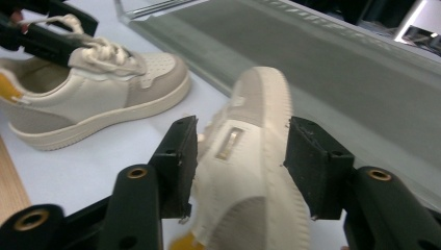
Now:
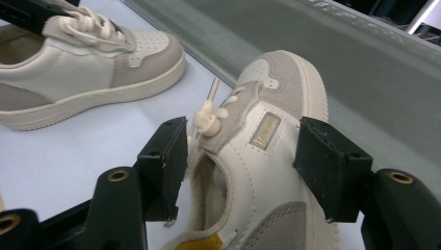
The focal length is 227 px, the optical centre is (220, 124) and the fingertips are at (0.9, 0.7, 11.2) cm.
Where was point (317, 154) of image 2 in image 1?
[304, 152]
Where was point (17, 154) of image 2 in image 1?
[45, 172]
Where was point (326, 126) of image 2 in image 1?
[313, 126]
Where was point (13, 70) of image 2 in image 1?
[44, 98]
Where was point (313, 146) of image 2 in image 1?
[300, 145]
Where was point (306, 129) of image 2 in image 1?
[294, 129]
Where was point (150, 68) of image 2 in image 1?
[159, 87]
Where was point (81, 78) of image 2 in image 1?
[100, 101]
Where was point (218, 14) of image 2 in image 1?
[217, 32]
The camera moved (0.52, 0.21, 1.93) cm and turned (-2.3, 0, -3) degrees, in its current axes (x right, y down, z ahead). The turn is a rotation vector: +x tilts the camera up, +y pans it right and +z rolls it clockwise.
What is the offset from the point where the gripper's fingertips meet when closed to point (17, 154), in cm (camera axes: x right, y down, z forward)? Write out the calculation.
Match in image 1: (45, 172)
Lens distortion: small
With the camera's turn undone = (45, 172) rotated by (2.3, 0, 3) degrees = (44, 153)
Shift in x = 44 - 17 = 27 px
Pixels from centre = 44 - 220 = -176 px
Depth = (focal length * move right - pixels from centre * move ahead) / shift = (227 * 0.52 - (-176) * 1.93) / 27 = (118.04 - (-339.68)) / 27 = 457.72 / 27 = 17.0 cm
Right of the camera: about -15.4 cm
Down from the camera: about 2.3 cm
Offset = (right, down, depth) - fingertips = (-15.4, 2.3, 17.0) - (0.9, 0.7, 11.2) = (-16.3, 1.6, 5.8) cm
Between the fingers? no
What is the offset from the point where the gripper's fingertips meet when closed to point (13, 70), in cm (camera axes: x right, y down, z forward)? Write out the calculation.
Match in image 1: (44, 98)
Lens distortion: small
With the camera's turn undone = (44, 98) rotated by (2.3, 0, 3) degrees = (45, 79)
Shift in x = 45 - 13 = 32 px
Pixels from centre = 45 - 220 = -175 px
Depth = (focal length * move right - pixels from centre * move ahead) / shift = (227 * 0.52 - (-175) * 1.93) / 32 = (118.04 - (-337.75)) / 32 = 455.79 / 32 = 14.2 cm
Right of the camera: about -13.1 cm
Down from the camera: about -3.4 cm
Offset = (right, down, depth) - fingertips = (-13.1, -3.4, 14.2) - (0.9, 0.7, 11.2) = (-14.0, -4.1, 3.0) cm
Between the fingers? no
